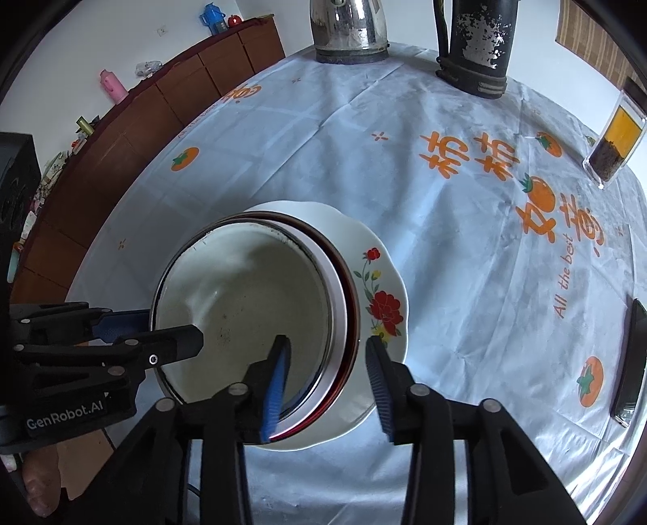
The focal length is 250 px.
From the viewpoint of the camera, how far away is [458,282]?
0.614ft

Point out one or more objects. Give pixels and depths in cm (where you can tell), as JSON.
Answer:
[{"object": "enamel bowl", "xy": [242, 299], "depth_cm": 16.0}, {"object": "phone", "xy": [629, 355]}, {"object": "dark worn thermos", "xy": [477, 44]}, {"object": "metal kettle", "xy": [347, 32]}, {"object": "flowered bowl", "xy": [384, 291], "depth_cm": 15.5}, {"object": "wooden cabinet", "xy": [161, 105], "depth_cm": 115.2}]

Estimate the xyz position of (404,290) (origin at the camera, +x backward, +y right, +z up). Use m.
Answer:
(-0.147, 0.048, -0.008)

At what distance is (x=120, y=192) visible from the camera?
4.175ft

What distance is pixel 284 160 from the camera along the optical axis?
0.879 ft

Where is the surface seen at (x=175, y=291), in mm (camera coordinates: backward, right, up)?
(-134, -93, -8)

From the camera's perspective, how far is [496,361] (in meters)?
0.159

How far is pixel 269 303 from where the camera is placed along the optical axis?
0.157 m

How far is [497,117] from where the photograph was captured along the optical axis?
0.254 meters

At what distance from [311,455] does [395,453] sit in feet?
0.211

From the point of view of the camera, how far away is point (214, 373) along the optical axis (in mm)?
141

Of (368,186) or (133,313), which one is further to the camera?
(368,186)

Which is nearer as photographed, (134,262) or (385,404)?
(385,404)

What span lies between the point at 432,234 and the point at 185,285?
20.0 cm

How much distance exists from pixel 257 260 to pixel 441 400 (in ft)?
0.399

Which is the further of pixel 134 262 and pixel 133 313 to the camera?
pixel 134 262

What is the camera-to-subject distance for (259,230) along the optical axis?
0.414 ft

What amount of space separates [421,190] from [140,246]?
0.352 m
